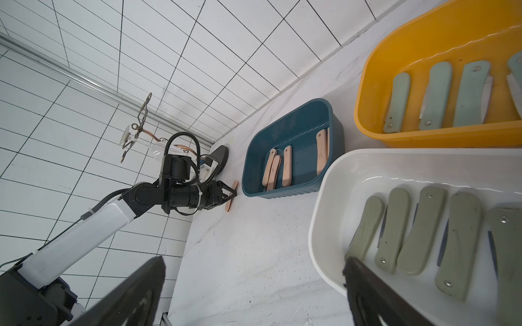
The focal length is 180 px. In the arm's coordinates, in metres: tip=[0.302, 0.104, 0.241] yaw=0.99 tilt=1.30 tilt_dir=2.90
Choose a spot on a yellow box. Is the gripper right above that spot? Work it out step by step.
Yellow box: pixel (468, 31)
Going straight down, the gripper lands at: (406, 297)
Offset right in the picture ~ 0.191 m
Offset up in the picture ~ 0.245 m
Picture right, in the arm's axes = (cos(yaw), sin(yaw)) = (cos(0.99), sin(0.99)) = (0.549, 0.836)
Picture up, in the arm's axes = (-sin(yaw), cos(yaw)) = (-0.836, 0.549)
Move = offset right * picture right + offset up * picture up = 0.191 * (0.549, 0.836) + 0.245 * (-0.836, 0.549) = (-0.100, 0.294) m
New position = tip + move = (0.302, 0.104) + (-0.100, 0.294) = (0.202, 0.398) m
Length of the move = sqrt((-0.100)**2 + 0.294**2) = 0.311 m
Lined up (within 0.02 m)? 0.311 >= 0.02, so no
